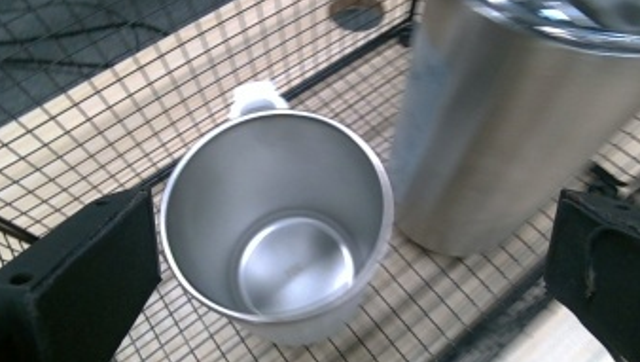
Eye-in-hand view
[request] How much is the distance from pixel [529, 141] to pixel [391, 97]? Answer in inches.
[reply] Roughly 7.2 in in a straight line.
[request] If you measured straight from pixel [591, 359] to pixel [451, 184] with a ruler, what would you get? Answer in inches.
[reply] They're about 5.6 in apart.
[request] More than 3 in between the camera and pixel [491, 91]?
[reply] Yes.
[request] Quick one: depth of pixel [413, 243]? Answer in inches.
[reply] It's about 10.0 in away.
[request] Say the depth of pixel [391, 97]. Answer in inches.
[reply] Approximately 12.3 in.
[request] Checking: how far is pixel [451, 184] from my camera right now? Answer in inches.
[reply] 7.0 in or so.
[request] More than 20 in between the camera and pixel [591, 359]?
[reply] No.
